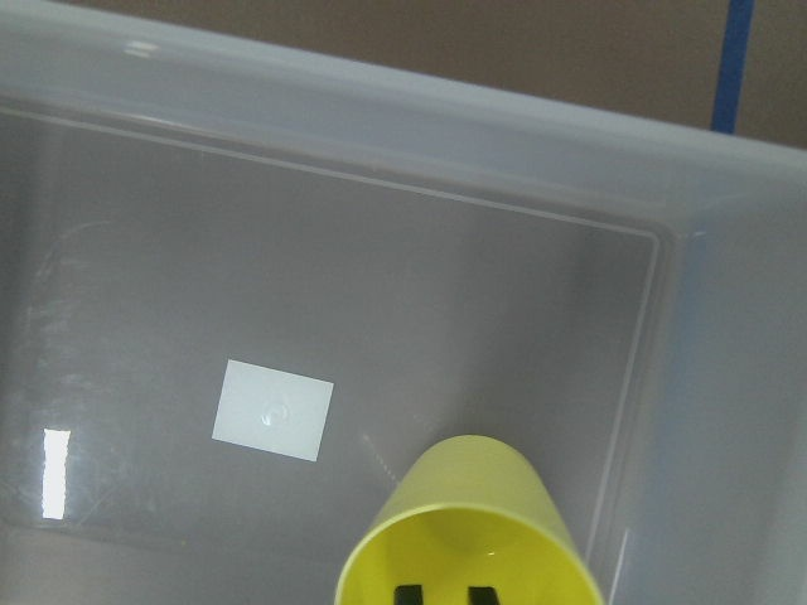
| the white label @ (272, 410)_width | 4.5 centimeters. |
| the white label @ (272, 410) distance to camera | 24.8 centimeters. |
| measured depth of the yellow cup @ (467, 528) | 24.0 centimeters. |
